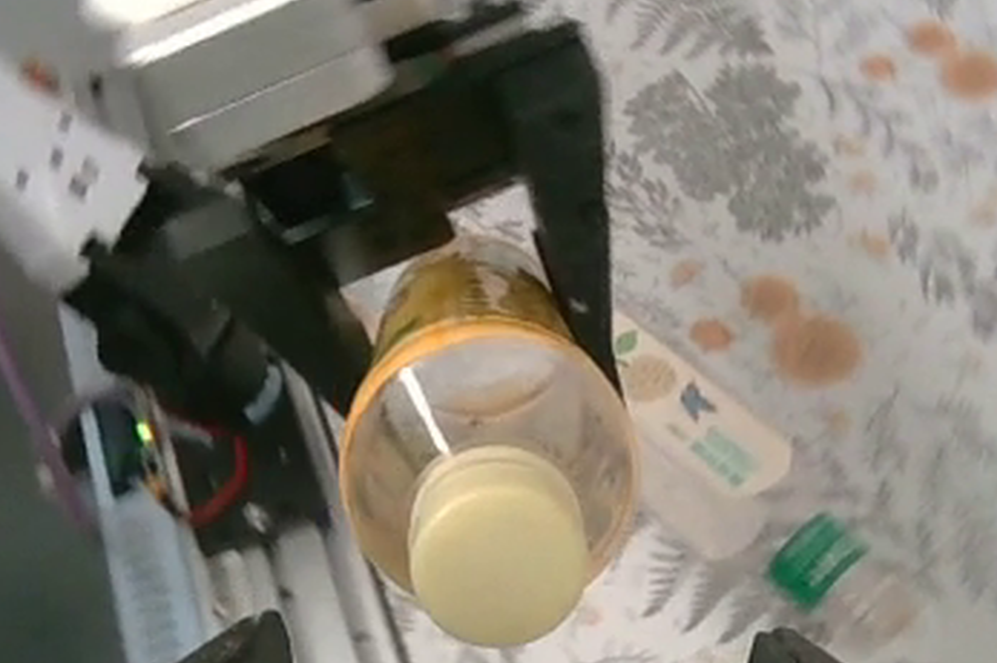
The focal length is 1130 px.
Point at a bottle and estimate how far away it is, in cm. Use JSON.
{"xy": [487, 454], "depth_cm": 19.5}
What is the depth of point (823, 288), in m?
0.61
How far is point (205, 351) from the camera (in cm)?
54.3
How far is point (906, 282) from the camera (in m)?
0.61
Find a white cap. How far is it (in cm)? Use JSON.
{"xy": [501, 563], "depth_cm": 18.5}
